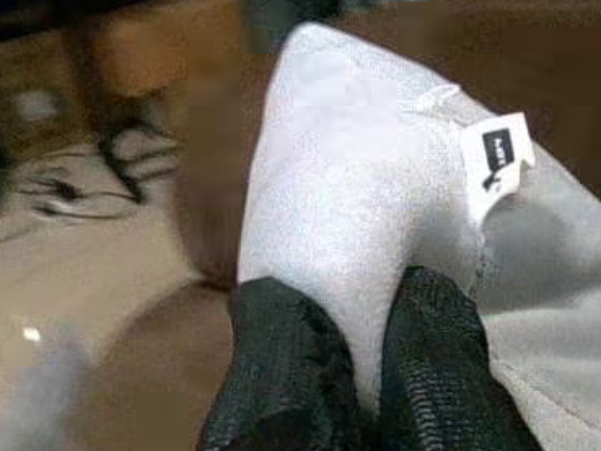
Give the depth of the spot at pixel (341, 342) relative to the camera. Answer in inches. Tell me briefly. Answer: Somewhere near 2.8 in.
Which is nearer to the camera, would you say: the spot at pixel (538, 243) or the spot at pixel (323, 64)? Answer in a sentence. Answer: The spot at pixel (538, 243) is nearer.
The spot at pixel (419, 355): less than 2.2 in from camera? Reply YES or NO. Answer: NO
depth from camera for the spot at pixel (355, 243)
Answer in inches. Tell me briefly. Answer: 3.3 in from the camera.
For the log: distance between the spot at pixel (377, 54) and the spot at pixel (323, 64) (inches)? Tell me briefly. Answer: Roughly 0.7 in.
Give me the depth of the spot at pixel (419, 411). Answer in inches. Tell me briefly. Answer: 2.5 in, roughly.
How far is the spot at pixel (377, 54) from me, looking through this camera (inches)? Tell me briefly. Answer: Estimated at 6.8 in.
